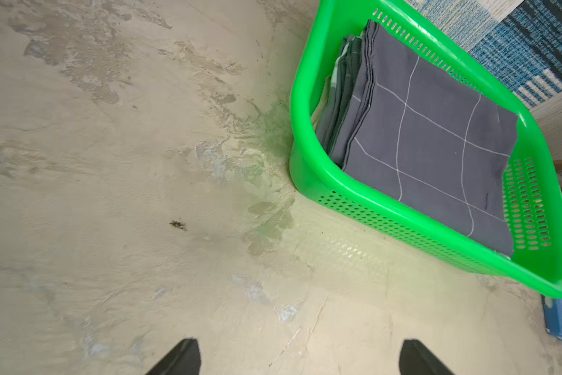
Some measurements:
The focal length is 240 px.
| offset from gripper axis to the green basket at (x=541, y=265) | right: 11.4 inches, then down: 3.9 inches |
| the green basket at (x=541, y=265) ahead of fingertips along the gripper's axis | 7.0 inches |
